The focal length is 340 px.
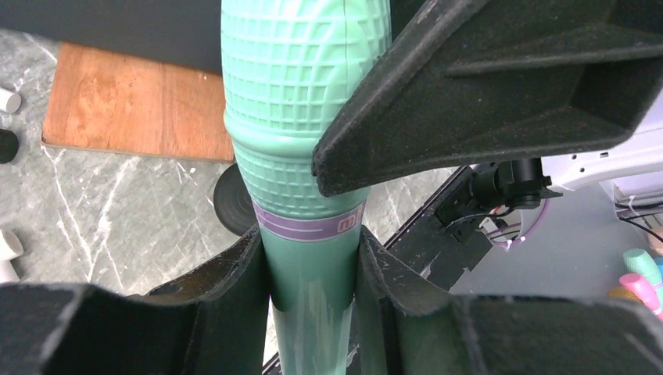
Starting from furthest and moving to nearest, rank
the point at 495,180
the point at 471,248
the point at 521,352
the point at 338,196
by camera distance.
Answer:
the point at 471,248, the point at 495,180, the point at 338,196, the point at 521,352

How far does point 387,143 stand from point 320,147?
0.048ft

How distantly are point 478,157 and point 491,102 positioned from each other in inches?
0.51

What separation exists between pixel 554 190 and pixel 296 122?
0.460 m

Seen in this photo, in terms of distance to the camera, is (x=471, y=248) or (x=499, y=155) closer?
(x=499, y=155)

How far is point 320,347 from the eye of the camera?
0.133 metres

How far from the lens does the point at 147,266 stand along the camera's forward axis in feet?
1.342

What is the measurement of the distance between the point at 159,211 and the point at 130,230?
0.039m

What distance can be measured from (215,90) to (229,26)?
432 millimetres

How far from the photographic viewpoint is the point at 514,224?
1.924ft

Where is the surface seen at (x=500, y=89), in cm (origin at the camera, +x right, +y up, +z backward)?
(3.9, 2.3, -7.7)

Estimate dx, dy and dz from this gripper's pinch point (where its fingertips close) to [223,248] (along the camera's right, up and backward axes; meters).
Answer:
(-0.134, -0.060, -0.291)

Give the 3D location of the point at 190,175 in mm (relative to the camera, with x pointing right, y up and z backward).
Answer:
(-186, 19, -447)

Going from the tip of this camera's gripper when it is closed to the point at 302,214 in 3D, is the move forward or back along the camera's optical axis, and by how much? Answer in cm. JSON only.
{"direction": "back", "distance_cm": 5.6}

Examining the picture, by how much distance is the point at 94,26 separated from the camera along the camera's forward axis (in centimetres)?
39.4

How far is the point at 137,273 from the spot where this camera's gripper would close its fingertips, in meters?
0.352

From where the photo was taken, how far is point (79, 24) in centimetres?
39.2

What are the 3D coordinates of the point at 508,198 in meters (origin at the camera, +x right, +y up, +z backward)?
(0.252, -0.013, -0.475)

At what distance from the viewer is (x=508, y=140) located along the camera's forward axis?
0.083 metres

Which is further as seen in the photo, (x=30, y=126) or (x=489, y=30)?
(x=30, y=126)

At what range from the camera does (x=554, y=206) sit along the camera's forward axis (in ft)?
2.070

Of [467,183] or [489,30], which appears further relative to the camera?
[467,183]

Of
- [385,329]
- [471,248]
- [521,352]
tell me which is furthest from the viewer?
[471,248]

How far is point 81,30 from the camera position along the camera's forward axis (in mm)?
399

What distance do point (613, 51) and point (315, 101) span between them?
0.206 feet

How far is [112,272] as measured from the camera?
39.7 centimetres

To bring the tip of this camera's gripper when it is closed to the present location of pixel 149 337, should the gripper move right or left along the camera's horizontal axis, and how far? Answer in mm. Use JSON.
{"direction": "left", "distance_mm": 19}
